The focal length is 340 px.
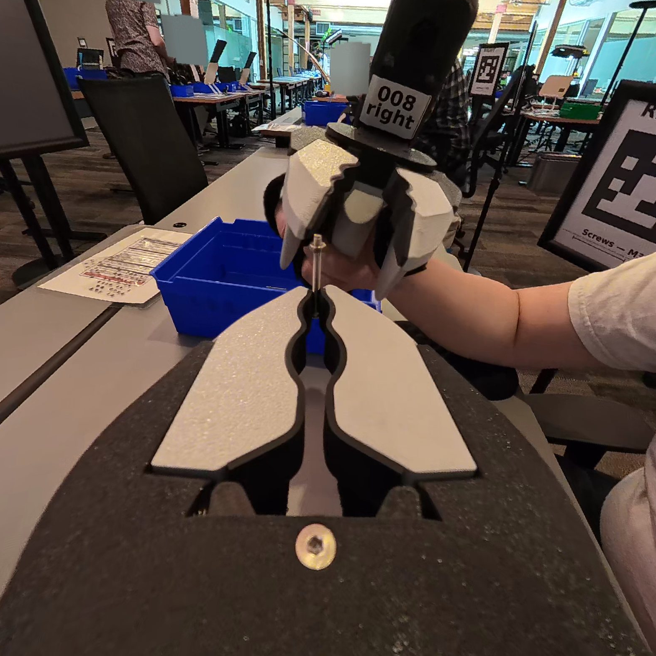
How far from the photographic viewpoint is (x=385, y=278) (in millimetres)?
161

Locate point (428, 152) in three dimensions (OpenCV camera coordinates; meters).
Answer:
(0.576, -1.019, 1.894)

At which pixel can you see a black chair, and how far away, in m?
(144, 144), 1.090 m

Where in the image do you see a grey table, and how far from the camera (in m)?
[26,344], 0.441 m

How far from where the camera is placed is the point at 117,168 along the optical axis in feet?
11.989

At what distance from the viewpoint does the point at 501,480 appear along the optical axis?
0.214ft

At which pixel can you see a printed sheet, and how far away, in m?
[118, 270], 0.604 m

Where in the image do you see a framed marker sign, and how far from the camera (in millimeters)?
(648, 187), 572 millimeters

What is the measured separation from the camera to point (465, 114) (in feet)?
6.136

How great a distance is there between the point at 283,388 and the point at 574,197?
0.824 metres

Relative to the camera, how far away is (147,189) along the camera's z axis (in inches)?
42.66

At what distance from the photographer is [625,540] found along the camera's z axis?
1.220ft

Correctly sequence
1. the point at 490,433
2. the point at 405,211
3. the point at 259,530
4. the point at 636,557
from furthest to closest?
1. the point at 636,557
2. the point at 405,211
3. the point at 490,433
4. the point at 259,530

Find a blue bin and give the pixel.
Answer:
(222, 278)

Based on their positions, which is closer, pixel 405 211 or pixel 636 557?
pixel 405 211

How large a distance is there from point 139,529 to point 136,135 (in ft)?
4.437

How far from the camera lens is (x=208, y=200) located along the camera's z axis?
1035mm

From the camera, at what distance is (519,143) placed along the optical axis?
4234 mm

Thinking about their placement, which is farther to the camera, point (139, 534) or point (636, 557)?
point (636, 557)

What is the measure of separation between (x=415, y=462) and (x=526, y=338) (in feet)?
1.226

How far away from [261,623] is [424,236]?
4.77 inches

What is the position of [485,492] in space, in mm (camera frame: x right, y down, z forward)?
(29, 29, 63)
